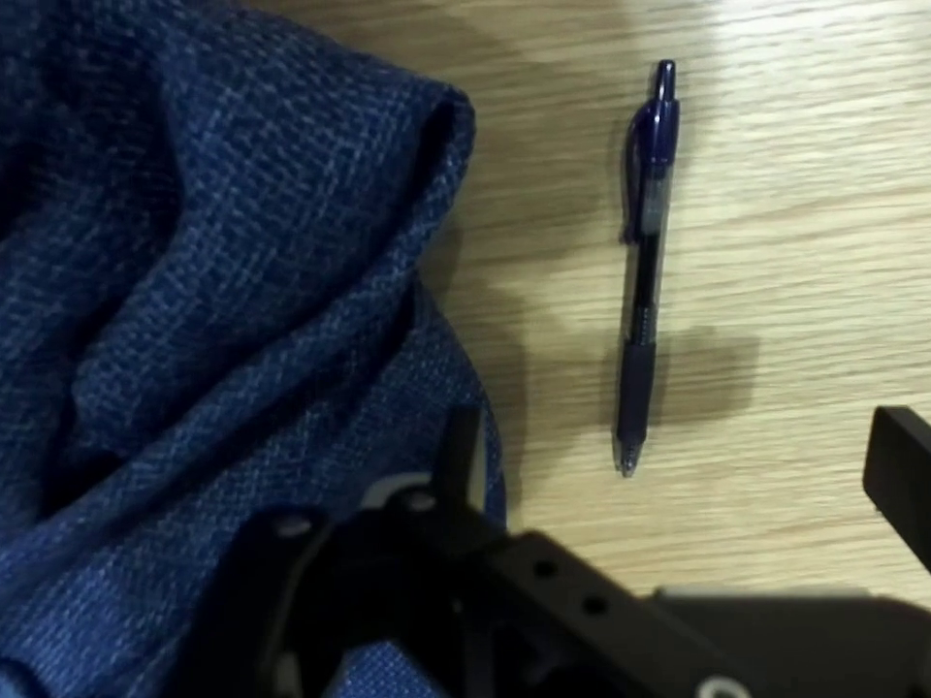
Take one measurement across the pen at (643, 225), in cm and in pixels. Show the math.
Physical span ≈ 14.2 cm
Edge pixels: (619, 472), (659, 62)
Span in pixels = √((659 - 619)² + (472 - 62)²) = 412 px
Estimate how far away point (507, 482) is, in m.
0.268
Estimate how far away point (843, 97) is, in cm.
21.4
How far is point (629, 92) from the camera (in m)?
0.212
